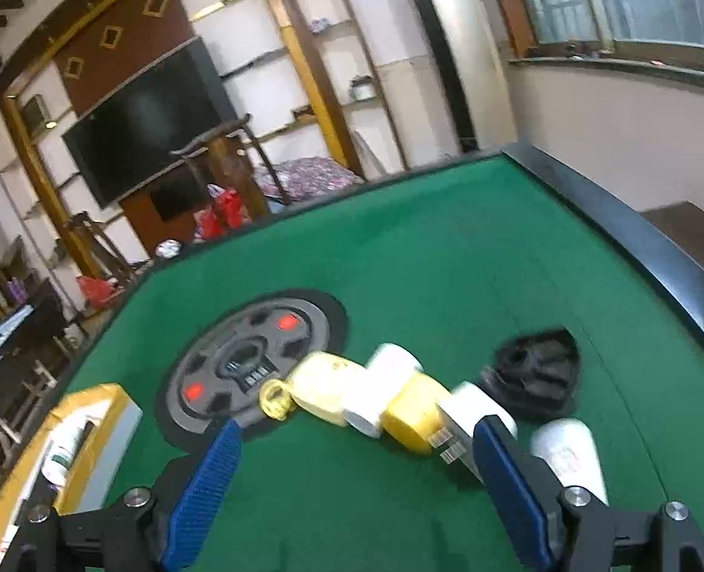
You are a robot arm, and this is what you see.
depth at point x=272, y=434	27.3 centimetres.
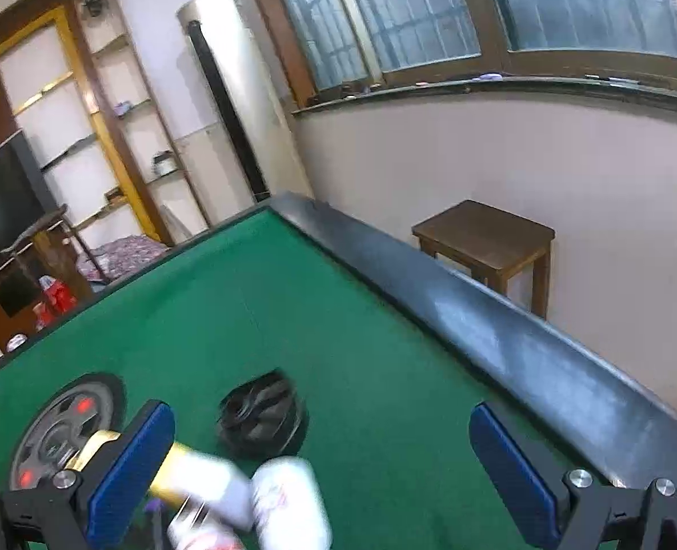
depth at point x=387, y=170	144.6 centimetres.
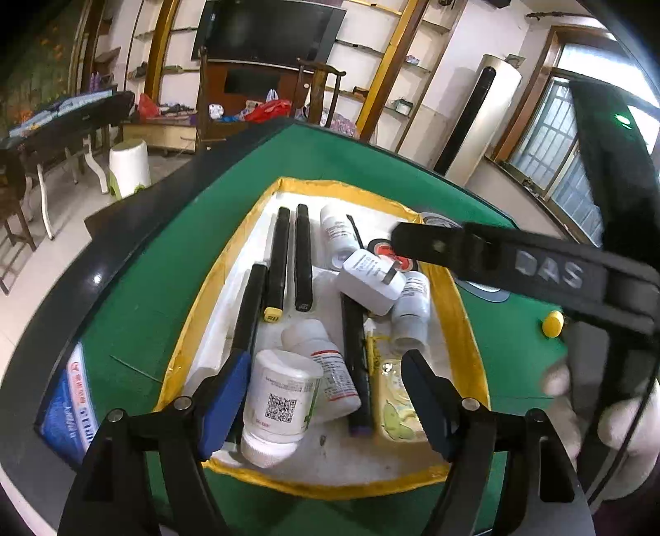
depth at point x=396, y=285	19.0 centimetres.
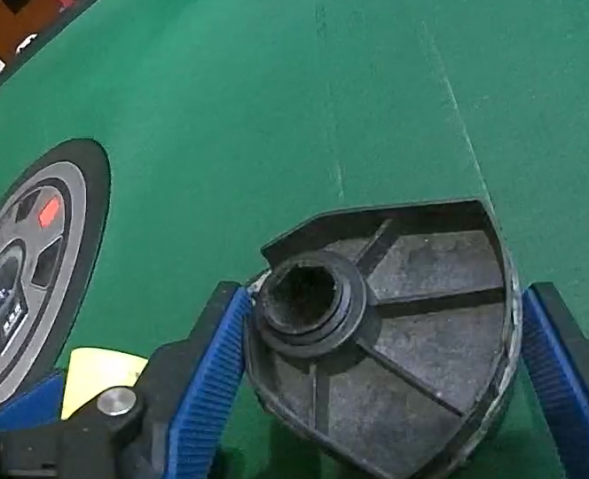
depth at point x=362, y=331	10.2 centimetres.
